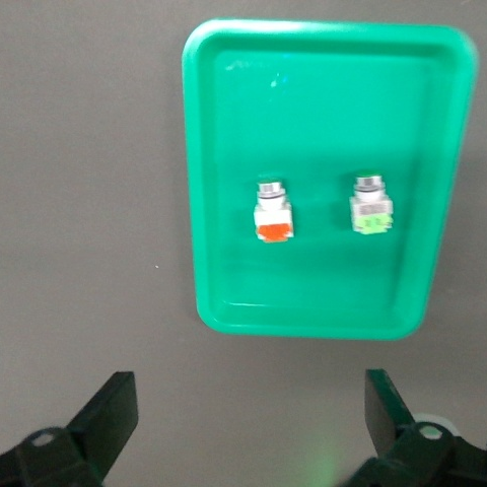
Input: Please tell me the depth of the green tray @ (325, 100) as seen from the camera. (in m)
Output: 0.387
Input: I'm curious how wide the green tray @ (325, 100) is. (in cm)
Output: 26.4
